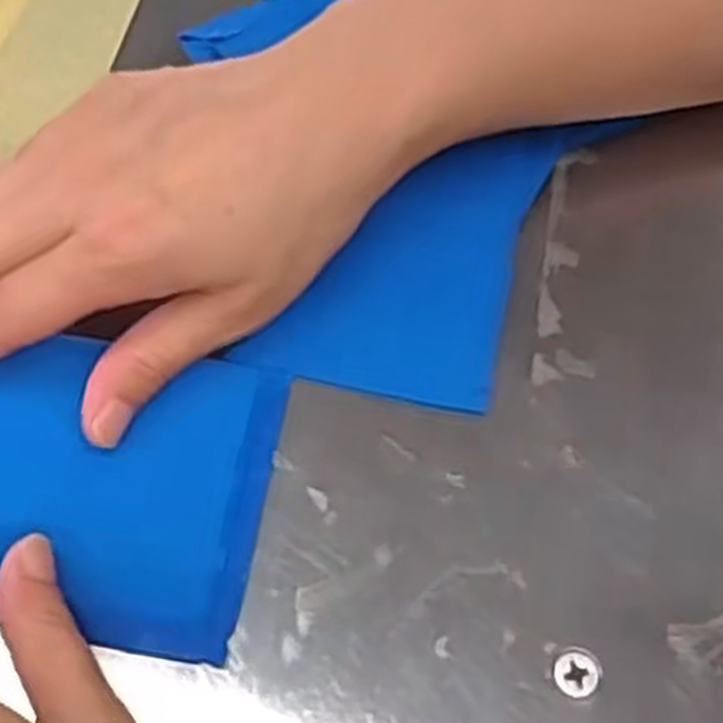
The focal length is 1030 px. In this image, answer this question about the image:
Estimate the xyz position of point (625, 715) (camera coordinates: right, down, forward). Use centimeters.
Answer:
(6.8, 9.1, 27.3)

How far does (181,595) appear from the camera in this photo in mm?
276

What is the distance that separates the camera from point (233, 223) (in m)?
0.273

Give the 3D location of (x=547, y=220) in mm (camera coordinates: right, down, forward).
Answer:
(61, -47, 340)

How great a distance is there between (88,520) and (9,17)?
0.644ft

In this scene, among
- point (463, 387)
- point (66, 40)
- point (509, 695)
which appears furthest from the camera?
point (66, 40)

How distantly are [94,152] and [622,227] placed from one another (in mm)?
173

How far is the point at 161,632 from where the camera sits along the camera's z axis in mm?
271

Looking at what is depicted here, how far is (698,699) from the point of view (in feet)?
0.902

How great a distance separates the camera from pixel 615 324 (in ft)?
1.057

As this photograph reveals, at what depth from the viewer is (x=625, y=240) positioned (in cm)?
34.1

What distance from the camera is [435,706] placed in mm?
271

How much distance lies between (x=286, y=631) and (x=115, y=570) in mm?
48

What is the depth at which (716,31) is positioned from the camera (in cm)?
32.4

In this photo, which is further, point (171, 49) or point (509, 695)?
point (171, 49)

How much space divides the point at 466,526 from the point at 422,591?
0.073ft

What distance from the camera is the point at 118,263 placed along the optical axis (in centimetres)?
26.5

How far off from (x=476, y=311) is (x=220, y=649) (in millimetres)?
125

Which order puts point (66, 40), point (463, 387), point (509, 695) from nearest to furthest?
point (509, 695) < point (463, 387) < point (66, 40)

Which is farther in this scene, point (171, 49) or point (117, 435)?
point (171, 49)

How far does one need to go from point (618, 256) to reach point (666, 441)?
67mm

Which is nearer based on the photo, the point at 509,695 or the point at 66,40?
the point at 509,695

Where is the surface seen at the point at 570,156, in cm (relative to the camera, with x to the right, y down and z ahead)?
(7.1, -7.0, 34.9)
